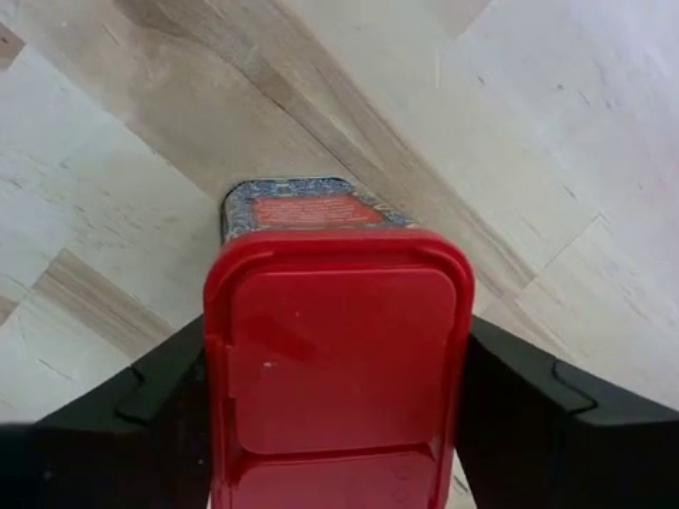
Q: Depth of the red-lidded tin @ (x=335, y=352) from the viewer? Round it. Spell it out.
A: eight centimetres
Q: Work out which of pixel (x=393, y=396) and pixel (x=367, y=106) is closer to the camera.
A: pixel (x=393, y=396)
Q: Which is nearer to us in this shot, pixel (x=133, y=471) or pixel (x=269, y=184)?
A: pixel (x=133, y=471)
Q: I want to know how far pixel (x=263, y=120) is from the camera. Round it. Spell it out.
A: fourteen centimetres
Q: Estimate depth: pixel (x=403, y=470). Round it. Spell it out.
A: nine centimetres
